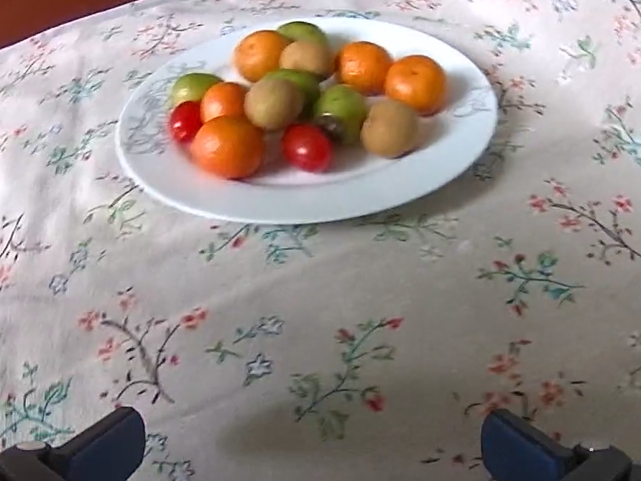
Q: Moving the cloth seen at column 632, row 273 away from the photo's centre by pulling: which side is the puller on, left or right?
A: right
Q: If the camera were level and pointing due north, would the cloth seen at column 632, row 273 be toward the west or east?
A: east
